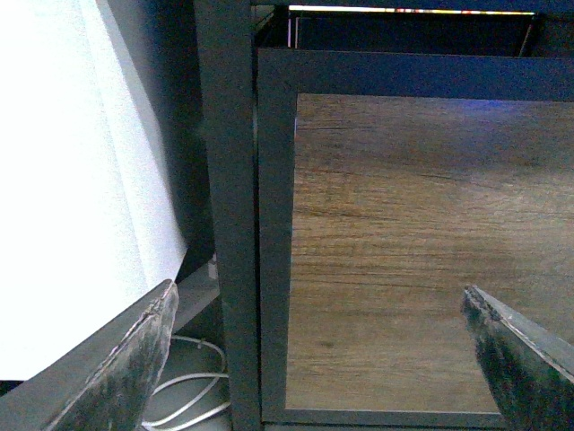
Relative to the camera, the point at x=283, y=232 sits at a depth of 0.325 meters.
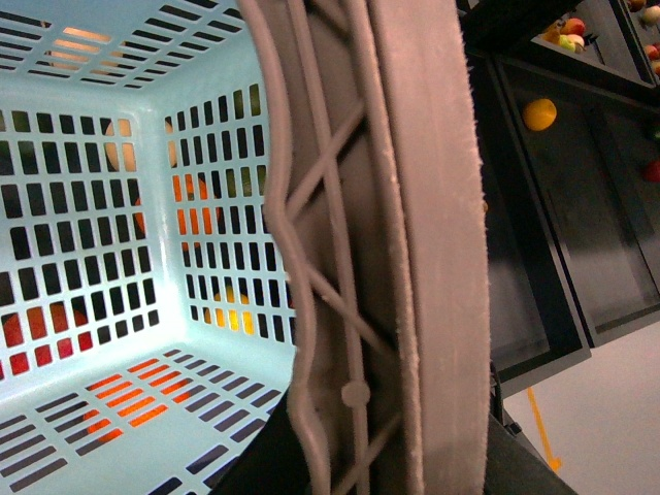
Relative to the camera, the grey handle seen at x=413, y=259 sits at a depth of 0.067 meters.
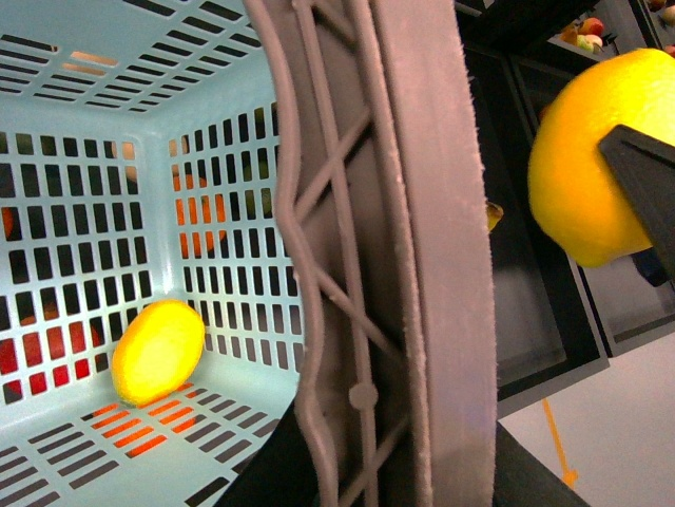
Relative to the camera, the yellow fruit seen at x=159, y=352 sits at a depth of 0.293 meters.
